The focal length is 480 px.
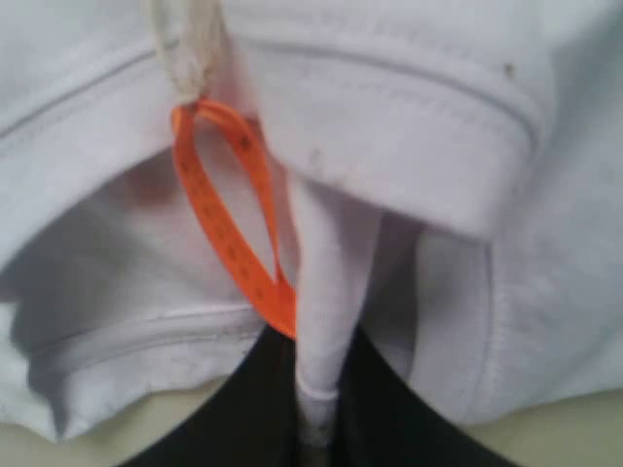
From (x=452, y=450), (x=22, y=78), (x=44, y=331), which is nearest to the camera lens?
(x=452, y=450)

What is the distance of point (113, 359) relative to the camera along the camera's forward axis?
0.11m

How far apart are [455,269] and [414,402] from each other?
0.103ft

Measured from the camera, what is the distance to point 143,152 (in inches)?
3.33

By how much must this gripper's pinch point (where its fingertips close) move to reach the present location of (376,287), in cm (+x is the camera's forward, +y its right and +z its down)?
(-2.1, 1.2, -1.6)

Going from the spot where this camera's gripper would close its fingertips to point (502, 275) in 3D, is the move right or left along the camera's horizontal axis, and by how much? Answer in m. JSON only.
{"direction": "right", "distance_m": 0.037}

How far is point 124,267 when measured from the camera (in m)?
0.10

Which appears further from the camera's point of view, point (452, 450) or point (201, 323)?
point (201, 323)

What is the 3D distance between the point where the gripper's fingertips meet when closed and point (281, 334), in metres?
0.02

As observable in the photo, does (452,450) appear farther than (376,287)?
No

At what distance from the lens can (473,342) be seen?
3.96 inches

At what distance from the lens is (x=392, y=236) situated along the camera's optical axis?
0.307 feet

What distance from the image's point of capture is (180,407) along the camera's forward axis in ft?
0.38

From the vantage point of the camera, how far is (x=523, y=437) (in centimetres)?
11.5

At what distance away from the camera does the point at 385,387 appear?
0.08 m

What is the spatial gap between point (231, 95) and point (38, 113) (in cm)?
3.3

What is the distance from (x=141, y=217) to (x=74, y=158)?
0.02 metres

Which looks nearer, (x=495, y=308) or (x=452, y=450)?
(x=452, y=450)

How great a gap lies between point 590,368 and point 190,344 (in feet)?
0.29

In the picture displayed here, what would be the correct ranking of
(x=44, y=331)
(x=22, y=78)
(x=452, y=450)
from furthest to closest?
(x=44, y=331)
(x=22, y=78)
(x=452, y=450)

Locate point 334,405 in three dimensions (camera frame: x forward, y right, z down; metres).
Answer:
(0.076, 0.004, 0.031)

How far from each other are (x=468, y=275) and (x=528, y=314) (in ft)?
0.05

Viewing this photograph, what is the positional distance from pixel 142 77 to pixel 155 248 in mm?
34

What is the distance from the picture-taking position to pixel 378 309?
101 mm

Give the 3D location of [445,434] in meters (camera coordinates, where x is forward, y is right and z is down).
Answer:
(0.066, 0.018, 0.030)

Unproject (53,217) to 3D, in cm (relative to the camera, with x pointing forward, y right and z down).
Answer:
(8.7, -4.6, 0.1)
